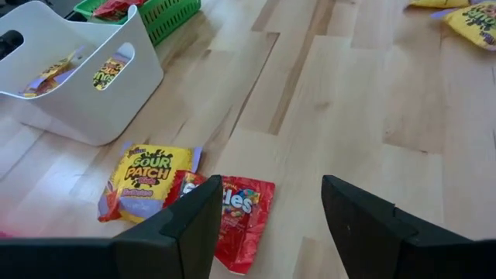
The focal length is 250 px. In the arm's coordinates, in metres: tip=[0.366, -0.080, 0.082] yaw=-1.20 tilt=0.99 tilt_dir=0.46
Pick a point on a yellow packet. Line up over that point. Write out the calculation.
Yellow packet: at (136, 190)
Spot straight below the gripper: (280, 241)
Error right in the image ≈ -0.114 m
Error up in the image ≈ 0.039 m
Image right, in the arm's axes = (cos(yaw), sin(yaw)) = (cos(-1.20), sin(-1.20)) = (0.362, -0.932)
Image up, in the arm's axes = (-sin(yaw), cos(yaw)) = (0.932, 0.362)
Move = error right × image right + error up × image up = -0.114 × (0.362, -0.932) + 0.039 × (0.932, 0.362) = (-0.005, 0.120) m
Goal = tip + move = (0.366, -0.080) + (-0.005, 0.120) = (0.361, 0.040) m
Distance to move = √((-0.005)² + 0.120²) = 0.120 m
Lined up already (within 0.02 m)? 0.120 ≥ 0.02, so no
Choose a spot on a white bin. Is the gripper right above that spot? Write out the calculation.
White bin: at (85, 113)
Spot straight below the gripper: (280, 241)
Error right in the image ≈ -0.167 m
Error up in the image ≈ 0.103 m
Image right, in the arm's axes = (cos(yaw), sin(yaw)) = (cos(-1.20), sin(-1.20)) = (0.362, -0.932)
Image up, in the arm's axes = (-sin(yaw), cos(yaw)) = (0.932, 0.362)
Move = error right × image right + error up × image up = -0.167 × (0.362, -0.932) + 0.103 × (0.932, 0.362) = (0.036, 0.193) m
Goal = tip + move = (0.366, -0.080) + (0.036, 0.193) = (0.402, 0.113) m
Distance to move = √(0.036² + 0.193²) = 0.196 m
Lined up (within 0.02 m)? 0.196 ≥ 0.02, so no
